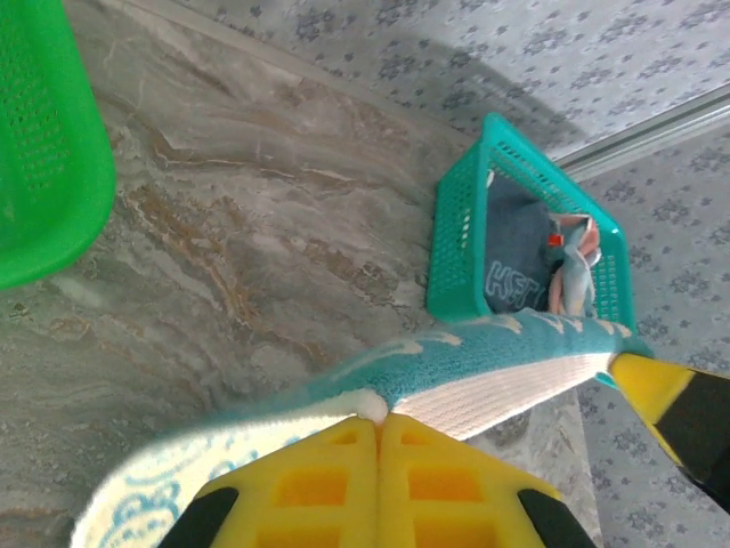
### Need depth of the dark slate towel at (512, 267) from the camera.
The dark slate towel at (512, 267) sits about 59.5 cm away.

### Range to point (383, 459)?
The depth is 7.2 cm.

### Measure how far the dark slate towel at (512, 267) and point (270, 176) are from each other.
Close to 34.0 cm.

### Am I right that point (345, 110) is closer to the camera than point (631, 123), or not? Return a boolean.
true

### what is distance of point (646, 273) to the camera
The camera is 71.1 cm from point (646, 273).

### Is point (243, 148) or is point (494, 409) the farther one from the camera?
I'd go with point (243, 148).

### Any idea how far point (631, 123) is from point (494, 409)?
The distance is about 76.0 cm.

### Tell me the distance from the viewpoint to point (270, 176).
Point (270, 176) sits about 42.9 cm away.

